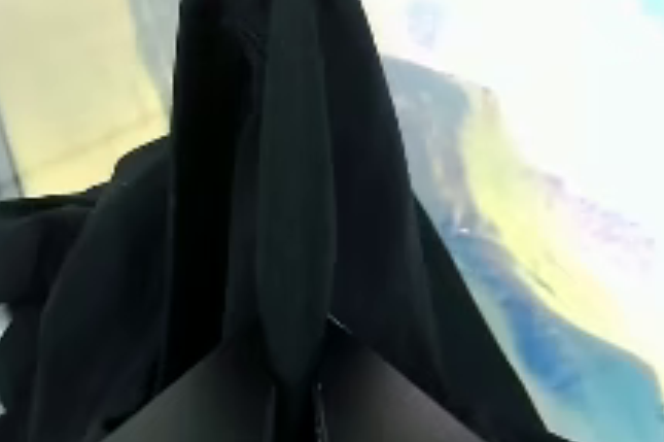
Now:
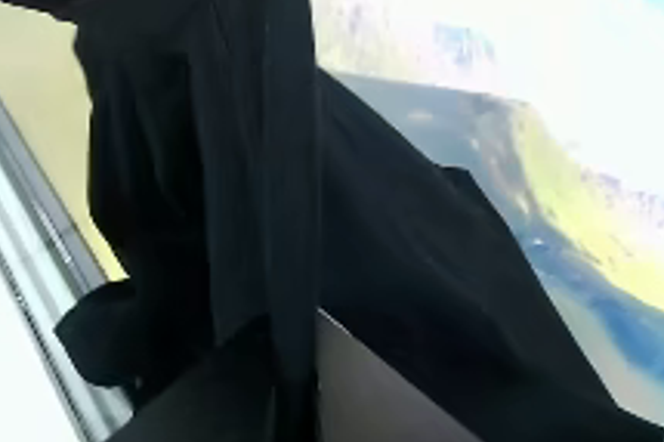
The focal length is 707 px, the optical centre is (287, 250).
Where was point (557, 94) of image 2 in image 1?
[520, 86]
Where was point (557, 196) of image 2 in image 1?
[495, 189]
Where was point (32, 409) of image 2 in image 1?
out of view
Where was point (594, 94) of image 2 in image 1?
[557, 92]
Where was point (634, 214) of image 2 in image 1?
[569, 220]
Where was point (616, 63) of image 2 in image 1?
[586, 64]
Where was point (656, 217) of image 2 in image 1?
[592, 226]
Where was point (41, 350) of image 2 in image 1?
out of view
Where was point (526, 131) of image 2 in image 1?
[480, 119]
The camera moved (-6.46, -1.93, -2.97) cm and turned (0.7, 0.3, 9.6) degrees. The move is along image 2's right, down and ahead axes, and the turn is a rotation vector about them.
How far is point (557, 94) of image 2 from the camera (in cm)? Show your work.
Match in image 1: (520, 86)
Lens distortion: small
Without the rotation = (520, 86) rotated by (-0.7, -0.3, -9.6) degrees = (485, 59)
Parallax in x = 485 - 557 = -72 px
Pixels from centre = 485 - 287 = 198 px
Depth = (focal length * move right - pixels from centre * move ahead) / parallax = (707 * (-6.46) - 198 * (-2.97)) / (-72) = (-4567.22 - (-588.06)) / (-72) = -3979.16 / (-72) = 55.3 cm
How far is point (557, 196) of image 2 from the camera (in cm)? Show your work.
Match in image 1: (495, 189)
Lens distortion: small
Without the rotation = (495, 189) rotated by (-0.7, -0.3, -9.6) degrees = (478, 164)
Parallax in x = 478 - 557 = -79 px
Pixels from centre = 478 - 287 = 191 px
Depth = (focal length * move right - pixels from centre * move ahead) / parallax = (707 * (-6.46) - 191 * (-2.97)) / (-79) = (-4567.22 - (-567.27)) / (-79) = -3999.95 / (-79) = 50.6 cm
